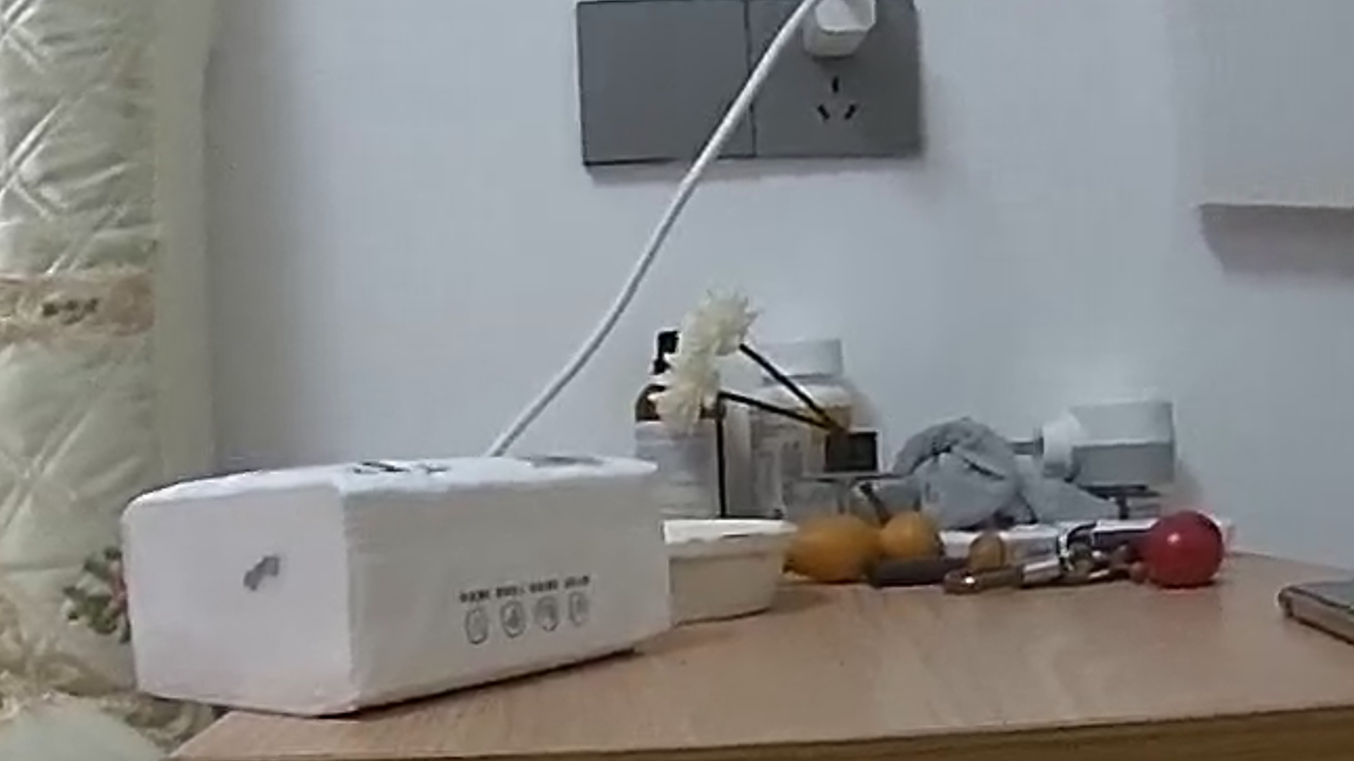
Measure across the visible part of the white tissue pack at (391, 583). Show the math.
Actual size ≈ 15.5 cm
Edges: (126, 608), (668, 559)
Size in the image = sqrt((668 - 126)^2 + (608 - 559)^2) = 544 px
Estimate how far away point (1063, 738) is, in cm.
32.2
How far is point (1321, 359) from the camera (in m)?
0.76
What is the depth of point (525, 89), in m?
0.75
